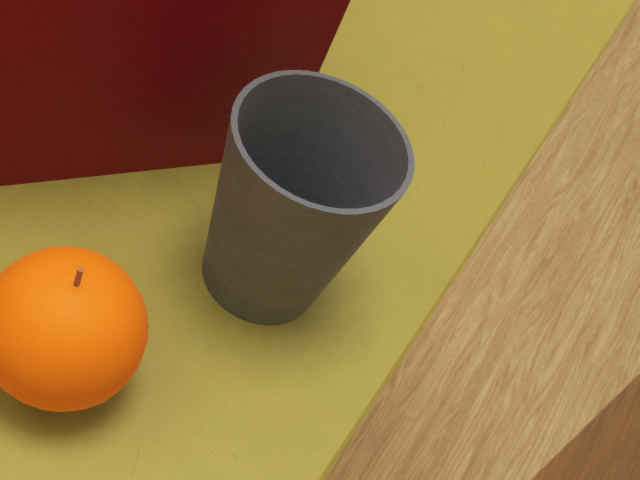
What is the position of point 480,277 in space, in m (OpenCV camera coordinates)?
(0.247, 0.058, 1.689)

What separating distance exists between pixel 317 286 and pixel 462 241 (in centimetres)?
13.4

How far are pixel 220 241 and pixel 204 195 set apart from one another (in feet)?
0.251

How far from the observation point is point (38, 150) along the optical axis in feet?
1.733

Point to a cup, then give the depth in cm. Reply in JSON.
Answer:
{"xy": [313, 161], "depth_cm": 53.7}

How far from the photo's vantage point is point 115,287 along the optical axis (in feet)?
1.469

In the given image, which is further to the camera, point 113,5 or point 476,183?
point 476,183

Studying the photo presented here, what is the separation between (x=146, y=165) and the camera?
1.875 feet

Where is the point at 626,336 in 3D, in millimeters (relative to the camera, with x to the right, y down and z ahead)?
(478, 150, 1712)

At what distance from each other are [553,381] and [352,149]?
3.796ft

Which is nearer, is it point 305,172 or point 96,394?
point 96,394

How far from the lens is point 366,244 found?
23.37 inches

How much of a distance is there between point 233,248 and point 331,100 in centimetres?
8.4

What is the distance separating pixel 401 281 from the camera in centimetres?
58.5

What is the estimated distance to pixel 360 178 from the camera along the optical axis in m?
0.525

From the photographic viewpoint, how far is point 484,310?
164.9 centimetres

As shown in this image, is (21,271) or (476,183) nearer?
(21,271)

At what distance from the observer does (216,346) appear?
0.521 metres
